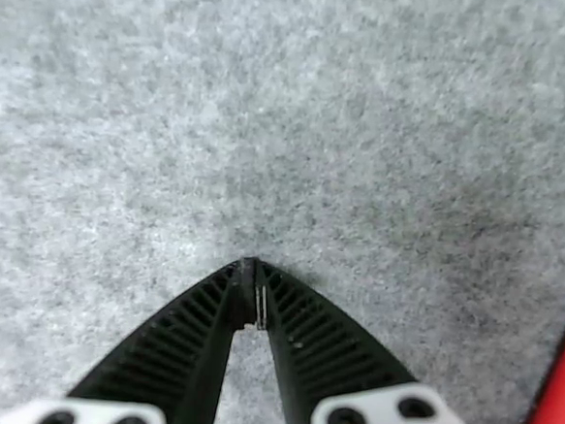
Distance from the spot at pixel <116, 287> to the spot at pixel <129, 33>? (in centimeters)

Around 6.4 centimeters.

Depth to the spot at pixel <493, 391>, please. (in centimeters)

Around 13.4 centimeters.

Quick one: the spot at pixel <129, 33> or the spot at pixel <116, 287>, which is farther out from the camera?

The spot at pixel <116, 287>.

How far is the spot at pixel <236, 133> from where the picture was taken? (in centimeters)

Around 10.4 centimeters.

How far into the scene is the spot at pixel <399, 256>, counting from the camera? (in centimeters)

Around 11.7 centimeters.

